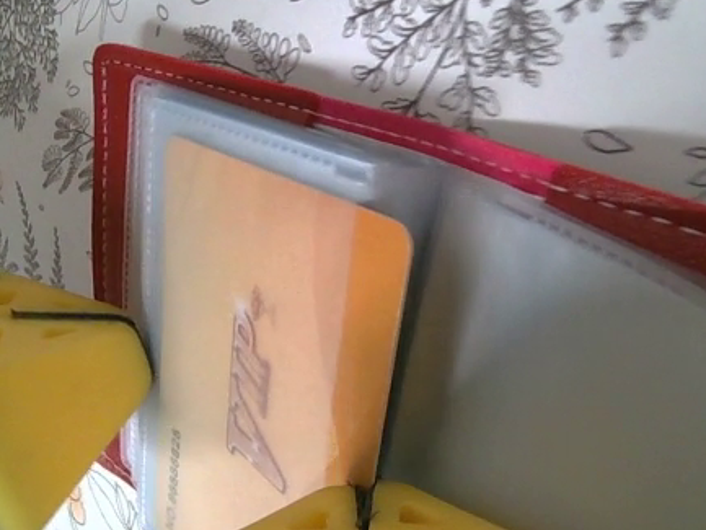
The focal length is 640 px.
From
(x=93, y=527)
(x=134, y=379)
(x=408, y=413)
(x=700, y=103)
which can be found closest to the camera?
(x=700, y=103)

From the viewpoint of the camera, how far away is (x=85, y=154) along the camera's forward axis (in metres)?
0.164

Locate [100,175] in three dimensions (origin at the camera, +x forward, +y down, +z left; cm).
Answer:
(14.8, -2.1, 5.9)

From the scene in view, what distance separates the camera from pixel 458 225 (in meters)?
0.084

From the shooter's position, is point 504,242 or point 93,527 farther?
point 93,527

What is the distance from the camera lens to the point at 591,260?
7.2 cm

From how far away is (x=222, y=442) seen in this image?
112 millimetres

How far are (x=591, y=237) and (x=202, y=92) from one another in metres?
0.080

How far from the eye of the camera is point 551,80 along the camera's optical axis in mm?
80

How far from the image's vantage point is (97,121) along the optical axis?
0.485ft

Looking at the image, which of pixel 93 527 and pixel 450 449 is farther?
pixel 93 527

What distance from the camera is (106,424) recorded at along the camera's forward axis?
11.6cm

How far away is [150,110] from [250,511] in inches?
2.88

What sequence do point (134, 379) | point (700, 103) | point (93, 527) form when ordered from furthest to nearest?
point (93, 527) → point (134, 379) → point (700, 103)

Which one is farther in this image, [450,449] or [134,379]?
[134,379]

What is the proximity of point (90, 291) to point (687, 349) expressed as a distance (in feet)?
0.484

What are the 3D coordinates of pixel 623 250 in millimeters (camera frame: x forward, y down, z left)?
(71, -2, -30)

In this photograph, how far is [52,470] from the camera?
10.7 centimetres

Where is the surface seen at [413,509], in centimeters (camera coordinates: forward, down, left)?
(8.1, 3.1, -0.8)

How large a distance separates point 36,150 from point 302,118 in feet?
0.370

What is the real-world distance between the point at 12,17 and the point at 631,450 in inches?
7.75

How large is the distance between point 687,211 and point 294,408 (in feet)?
0.196

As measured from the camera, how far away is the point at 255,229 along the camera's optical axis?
0.096m
